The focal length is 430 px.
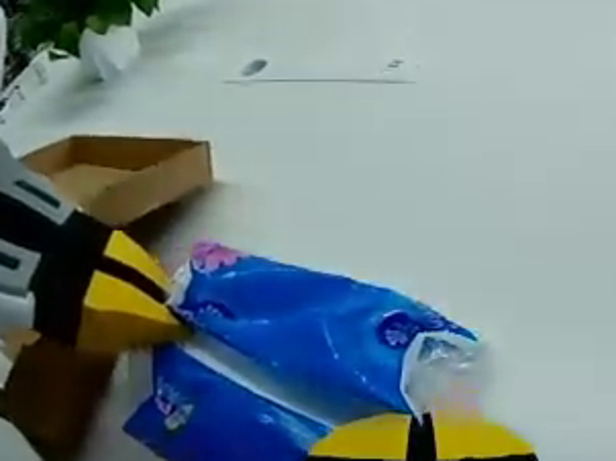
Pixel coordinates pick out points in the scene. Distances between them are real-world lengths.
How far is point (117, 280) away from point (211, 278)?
0.129 ft

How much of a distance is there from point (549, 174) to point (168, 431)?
313 millimetres

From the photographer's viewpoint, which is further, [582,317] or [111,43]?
[111,43]

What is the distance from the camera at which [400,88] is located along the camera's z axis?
0.433 m

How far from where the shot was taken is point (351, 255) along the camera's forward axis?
12.55 inches

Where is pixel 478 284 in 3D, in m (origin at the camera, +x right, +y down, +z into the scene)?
(0.112, 0.037, 0.267)

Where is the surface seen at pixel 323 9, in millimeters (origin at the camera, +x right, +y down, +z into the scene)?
(9, -366, 651)

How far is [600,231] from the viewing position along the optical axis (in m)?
0.252

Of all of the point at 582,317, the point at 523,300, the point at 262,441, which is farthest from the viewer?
the point at 523,300

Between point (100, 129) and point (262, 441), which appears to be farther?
point (100, 129)

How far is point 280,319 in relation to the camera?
15.1 cm

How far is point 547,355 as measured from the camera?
0.220 metres

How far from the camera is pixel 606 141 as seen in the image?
0.296 m

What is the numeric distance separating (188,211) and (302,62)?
10.10 inches

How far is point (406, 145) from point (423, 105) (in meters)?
0.063

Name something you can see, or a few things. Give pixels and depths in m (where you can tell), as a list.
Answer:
- pack (296, 327): 0.145 m
- brown cardboard shoe box (117, 178)

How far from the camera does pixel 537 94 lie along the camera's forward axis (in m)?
0.360

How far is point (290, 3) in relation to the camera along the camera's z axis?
72.3 centimetres
